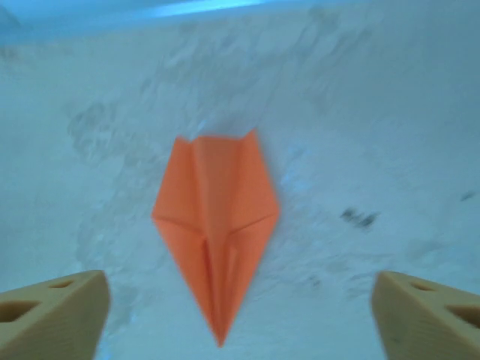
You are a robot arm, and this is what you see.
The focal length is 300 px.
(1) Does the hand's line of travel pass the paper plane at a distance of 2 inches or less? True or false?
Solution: false
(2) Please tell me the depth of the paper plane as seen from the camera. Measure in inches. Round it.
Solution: Estimated at 11 inches.
